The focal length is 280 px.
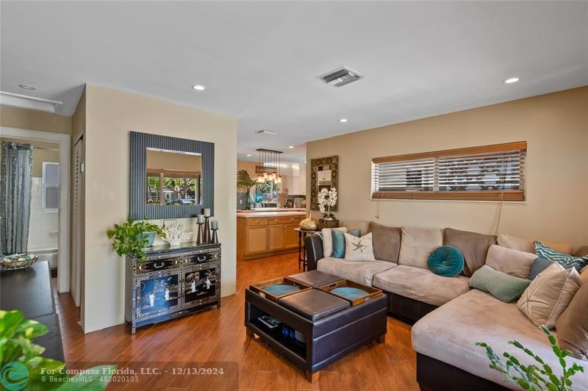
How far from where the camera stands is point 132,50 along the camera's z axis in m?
2.05

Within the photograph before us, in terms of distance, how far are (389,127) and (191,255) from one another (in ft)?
10.8

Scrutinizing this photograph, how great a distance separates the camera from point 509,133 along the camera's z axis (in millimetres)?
3121

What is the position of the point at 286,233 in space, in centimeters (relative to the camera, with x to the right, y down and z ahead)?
(-17, 86, 637)

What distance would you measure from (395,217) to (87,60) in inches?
155

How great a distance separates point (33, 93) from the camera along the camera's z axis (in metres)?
2.94

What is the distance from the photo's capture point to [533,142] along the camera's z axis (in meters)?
2.97

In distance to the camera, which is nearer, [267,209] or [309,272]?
[309,272]

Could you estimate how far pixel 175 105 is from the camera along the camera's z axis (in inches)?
129

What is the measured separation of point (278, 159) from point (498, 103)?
5.80 metres

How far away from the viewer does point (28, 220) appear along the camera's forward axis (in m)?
3.98

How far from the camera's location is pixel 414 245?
3607 mm

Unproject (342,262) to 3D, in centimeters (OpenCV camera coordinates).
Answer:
(65, 89, 375)

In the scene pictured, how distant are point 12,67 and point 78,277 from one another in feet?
7.26

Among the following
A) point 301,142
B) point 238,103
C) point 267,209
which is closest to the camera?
point 238,103

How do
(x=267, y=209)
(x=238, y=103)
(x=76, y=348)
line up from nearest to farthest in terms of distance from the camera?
(x=76, y=348) < (x=238, y=103) < (x=267, y=209)

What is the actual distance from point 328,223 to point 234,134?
7.00 ft

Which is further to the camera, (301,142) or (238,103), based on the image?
(301,142)

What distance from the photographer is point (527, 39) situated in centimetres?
188

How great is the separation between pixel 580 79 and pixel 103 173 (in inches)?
179

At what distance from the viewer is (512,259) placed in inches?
107

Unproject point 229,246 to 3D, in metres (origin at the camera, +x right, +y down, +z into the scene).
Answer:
(-0.86, 0.68, 3.77)

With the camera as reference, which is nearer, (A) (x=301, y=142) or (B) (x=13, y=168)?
(B) (x=13, y=168)
